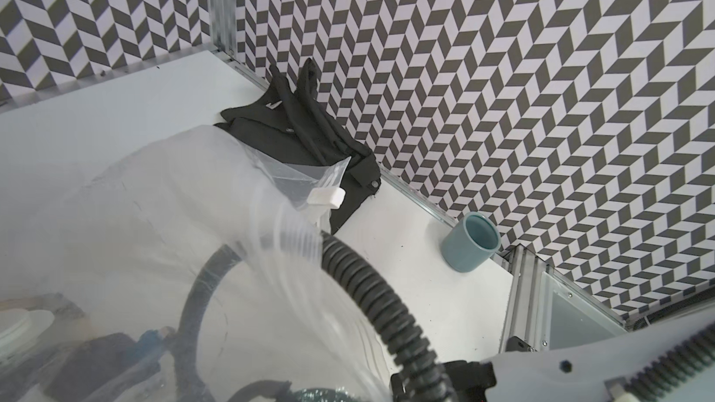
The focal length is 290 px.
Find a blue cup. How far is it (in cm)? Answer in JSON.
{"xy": [469, 244], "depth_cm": 45.5}
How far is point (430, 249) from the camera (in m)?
0.507
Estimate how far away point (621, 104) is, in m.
0.403
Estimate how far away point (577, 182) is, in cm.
49.0
